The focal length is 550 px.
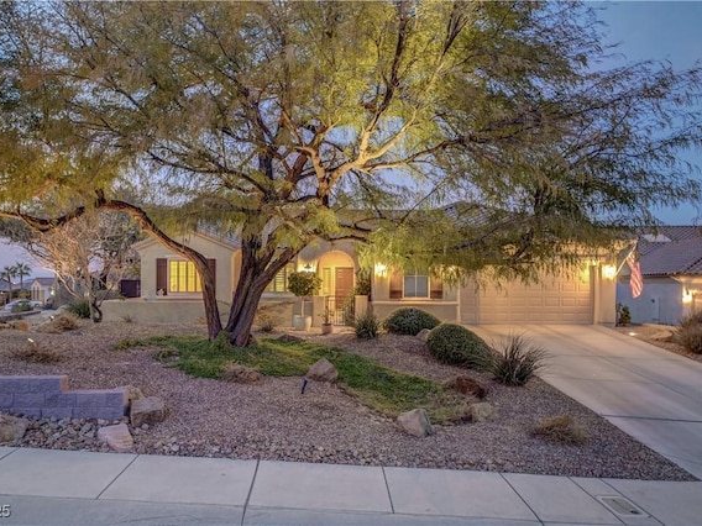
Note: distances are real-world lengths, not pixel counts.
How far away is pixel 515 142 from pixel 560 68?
128cm

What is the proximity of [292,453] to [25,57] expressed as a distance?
6.83 metres

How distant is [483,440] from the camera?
695cm

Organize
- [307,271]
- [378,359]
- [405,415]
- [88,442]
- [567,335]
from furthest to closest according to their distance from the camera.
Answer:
[307,271]
[567,335]
[378,359]
[405,415]
[88,442]

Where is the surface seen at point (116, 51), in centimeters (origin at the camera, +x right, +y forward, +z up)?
(-327, 759, 295)

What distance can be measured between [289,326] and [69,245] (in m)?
7.97

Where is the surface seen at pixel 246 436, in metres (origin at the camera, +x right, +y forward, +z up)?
(-1.22, 6.39, -2.03)

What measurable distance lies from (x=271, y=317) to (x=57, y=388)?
12613mm

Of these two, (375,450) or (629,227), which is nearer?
(375,450)

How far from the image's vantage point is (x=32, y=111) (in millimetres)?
7954

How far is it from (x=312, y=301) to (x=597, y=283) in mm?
10219

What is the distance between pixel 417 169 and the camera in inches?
364

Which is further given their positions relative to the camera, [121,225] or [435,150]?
[121,225]

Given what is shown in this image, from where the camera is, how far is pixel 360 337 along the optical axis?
14.6m

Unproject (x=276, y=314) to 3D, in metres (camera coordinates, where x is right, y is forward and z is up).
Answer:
(-2.64, 19.34, -1.81)

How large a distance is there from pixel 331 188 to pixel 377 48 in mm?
3144

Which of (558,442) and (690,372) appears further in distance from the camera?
(690,372)

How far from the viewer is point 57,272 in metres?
20.7

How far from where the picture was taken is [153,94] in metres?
7.82

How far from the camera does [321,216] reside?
8335 millimetres

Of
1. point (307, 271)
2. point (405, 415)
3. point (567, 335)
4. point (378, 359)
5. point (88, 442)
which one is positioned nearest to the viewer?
point (88, 442)

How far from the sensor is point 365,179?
10769mm

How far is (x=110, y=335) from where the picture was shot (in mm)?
13074
